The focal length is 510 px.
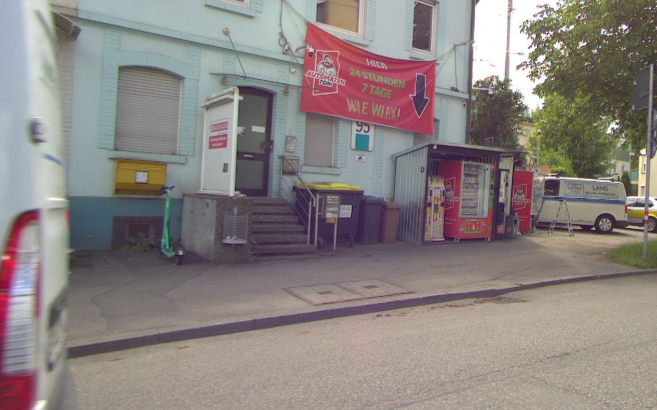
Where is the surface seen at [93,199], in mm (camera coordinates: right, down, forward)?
(-778, -21, 1790)

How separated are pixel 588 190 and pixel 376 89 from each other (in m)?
10.5

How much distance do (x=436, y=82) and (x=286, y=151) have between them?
4.92 metres

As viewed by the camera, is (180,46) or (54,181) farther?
(180,46)

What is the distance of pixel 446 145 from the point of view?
1203 cm

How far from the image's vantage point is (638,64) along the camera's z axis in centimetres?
1155

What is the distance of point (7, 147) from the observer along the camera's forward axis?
1.70m

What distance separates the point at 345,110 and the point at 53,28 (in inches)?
411

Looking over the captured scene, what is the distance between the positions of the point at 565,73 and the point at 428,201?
199 inches

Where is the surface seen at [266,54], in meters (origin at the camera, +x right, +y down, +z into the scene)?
(-1.31, -3.09, 10.92)

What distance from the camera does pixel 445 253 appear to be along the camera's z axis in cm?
1052

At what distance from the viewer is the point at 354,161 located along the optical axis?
40.8 ft

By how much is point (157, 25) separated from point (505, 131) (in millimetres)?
22027

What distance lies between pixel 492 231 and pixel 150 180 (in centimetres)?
1280

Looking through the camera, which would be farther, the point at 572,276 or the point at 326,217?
the point at 326,217

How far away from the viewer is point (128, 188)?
6.00 feet

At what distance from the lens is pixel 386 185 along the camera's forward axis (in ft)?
42.6

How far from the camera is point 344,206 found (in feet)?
36.0

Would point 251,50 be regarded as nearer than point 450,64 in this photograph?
Yes

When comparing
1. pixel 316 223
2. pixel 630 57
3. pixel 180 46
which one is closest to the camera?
pixel 180 46

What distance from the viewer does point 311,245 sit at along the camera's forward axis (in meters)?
10.3

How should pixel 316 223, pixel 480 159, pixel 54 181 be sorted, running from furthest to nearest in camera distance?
pixel 480 159
pixel 316 223
pixel 54 181

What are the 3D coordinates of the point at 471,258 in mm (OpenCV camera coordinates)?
(2911, 1037, 10192)
